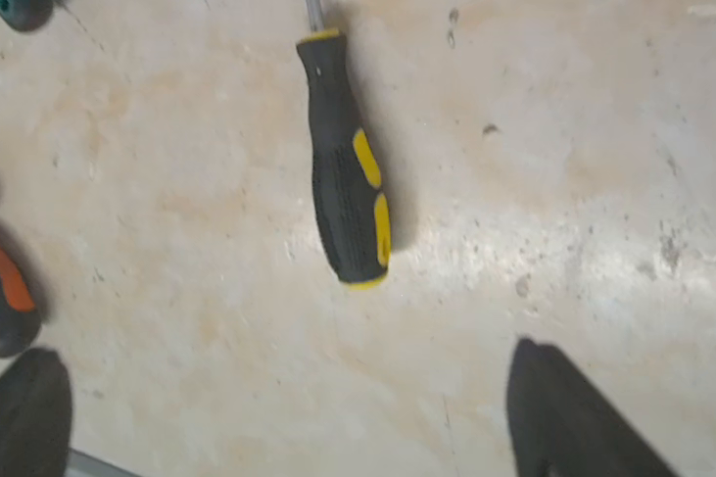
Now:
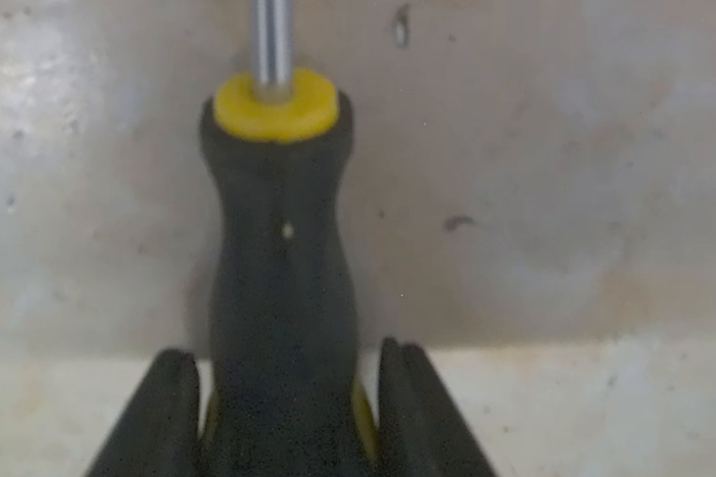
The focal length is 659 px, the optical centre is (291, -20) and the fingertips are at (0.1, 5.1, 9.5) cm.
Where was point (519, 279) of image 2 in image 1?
[525, 161]
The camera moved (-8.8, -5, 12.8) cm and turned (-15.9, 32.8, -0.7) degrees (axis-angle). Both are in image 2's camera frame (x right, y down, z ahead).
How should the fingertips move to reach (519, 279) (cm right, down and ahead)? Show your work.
Same point in image 1: (525, 161)
Lens distortion: small
With the camera's turn undone = (525, 161) rotated by (15.9, -32.8, 0.7) degrees = (131, -33)
Parallax in x = 131 - 519 = -388 px
Pixels from centre = 131 - 291 = -160 px
Depth = (focal length * move right - pixels from centre * move ahead) / parallax = (659 * (-8.8) - (-160) * 12.8) / (-388) = (-5799.2 - (-2048)) / (-388) = -3751.2 / (-388) = 9.7 cm
Right of the camera ~ 3.3 cm
Down from the camera ~ 4.1 cm
From the fingertips = (right, down, depth) - fingertips = (3.3, 4.1, 9.7) - (0.1, 5.1, 9.5) = (3.2, -1.0, 0.2) cm
Between the fingers? maybe
